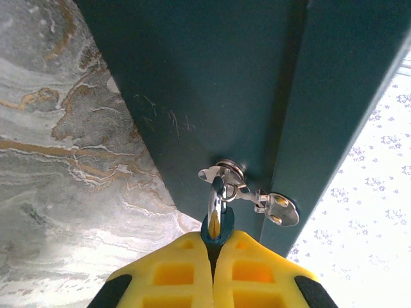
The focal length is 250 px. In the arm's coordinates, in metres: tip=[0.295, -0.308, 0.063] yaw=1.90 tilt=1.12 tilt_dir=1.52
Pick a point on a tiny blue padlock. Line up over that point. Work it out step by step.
Tiny blue padlock: at (218, 233)
Where the gripper would land: (114, 199)
Error right in the image ≈ 0.000 m
Error up in the image ≈ 0.014 m (measured in the arm's xy plane; from this camera angle, the point appears below the landing spot)
Image right, in the arm's axes = (cos(yaw), sin(yaw)) = (cos(1.90), sin(1.90)) = (-0.323, 0.946)
Image up, in the arm's axes = (-sin(yaw), cos(yaw)) = (-0.946, -0.323)
Move = error right * image right + error up * image up = 0.000 * (-0.323, 0.946) + 0.014 * (-0.946, -0.323) = (-0.013, -0.005) m
Goal = tip + move = (0.295, -0.308) + (-0.013, -0.005) = (0.282, -0.313) m
Distance to move = sqrt((-0.013)^2 + (-0.005)^2) = 0.014 m
Already lined up (within 0.02 m)? 0.014 < 0.02, so yes
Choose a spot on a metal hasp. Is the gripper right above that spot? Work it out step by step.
Metal hasp: at (257, 195)
Where the gripper would land: (114, 199)
Error right in the image ≈ 0.017 m
Error up in the image ≈ 0.019 m
Image right, in the arm's axes = (cos(yaw), sin(yaw)) = (cos(1.90), sin(1.90)) = (-0.323, 0.946)
Image up, in the arm's axes = (-sin(yaw), cos(yaw)) = (-0.946, -0.323)
Move = error right * image right + error up * image up = 0.017 * (-0.323, 0.946) + 0.019 * (-0.946, -0.323) = (-0.023, 0.010) m
Goal = tip + move = (0.295, -0.308) + (-0.023, 0.010) = (0.272, -0.298) m
Distance to move = sqrt((-0.023)^2 + 0.010^2) = 0.025 m
Lined up (within 0.02 m)? 0.025 >= 0.02, so no
